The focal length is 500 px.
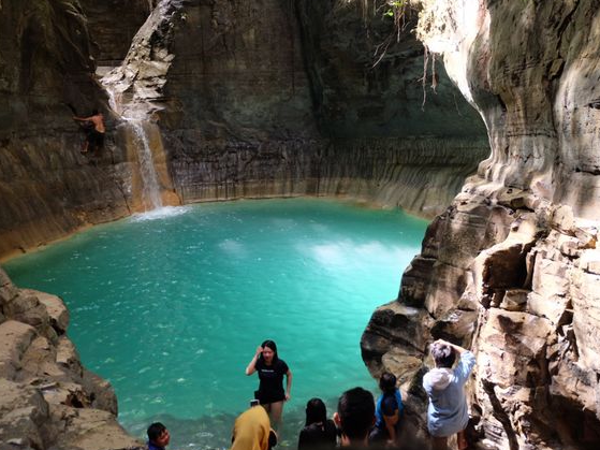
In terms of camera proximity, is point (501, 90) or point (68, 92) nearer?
point (501, 90)

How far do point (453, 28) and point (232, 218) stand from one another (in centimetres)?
782

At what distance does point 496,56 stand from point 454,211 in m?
1.66

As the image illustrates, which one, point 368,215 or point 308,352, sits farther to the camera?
point 368,215

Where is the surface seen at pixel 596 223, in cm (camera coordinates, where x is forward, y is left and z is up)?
(324, -200, 1)

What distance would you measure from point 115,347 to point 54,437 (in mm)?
3418

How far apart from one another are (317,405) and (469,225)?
2587 mm

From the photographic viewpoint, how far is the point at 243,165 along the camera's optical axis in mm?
15144

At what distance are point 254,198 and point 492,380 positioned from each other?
1190 cm

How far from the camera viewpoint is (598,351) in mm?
3072

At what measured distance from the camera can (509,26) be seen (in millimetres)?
4637

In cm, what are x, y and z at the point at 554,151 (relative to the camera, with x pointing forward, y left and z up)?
(421, -223, 64)

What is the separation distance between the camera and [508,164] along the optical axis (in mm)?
5216

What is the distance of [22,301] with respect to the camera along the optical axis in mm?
5335

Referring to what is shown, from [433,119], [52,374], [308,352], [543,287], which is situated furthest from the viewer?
[433,119]

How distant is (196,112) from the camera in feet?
48.3

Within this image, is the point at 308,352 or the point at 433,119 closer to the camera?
the point at 308,352

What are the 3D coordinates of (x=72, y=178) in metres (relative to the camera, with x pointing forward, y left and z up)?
(11.90, 5.30, 1.08)

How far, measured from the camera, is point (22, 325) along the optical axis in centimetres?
488

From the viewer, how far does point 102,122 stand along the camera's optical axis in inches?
496

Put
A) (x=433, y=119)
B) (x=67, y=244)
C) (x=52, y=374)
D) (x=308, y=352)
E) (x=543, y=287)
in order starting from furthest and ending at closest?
(x=433, y=119)
(x=67, y=244)
(x=308, y=352)
(x=52, y=374)
(x=543, y=287)

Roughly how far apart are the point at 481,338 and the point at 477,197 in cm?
178

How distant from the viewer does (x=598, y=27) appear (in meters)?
3.32
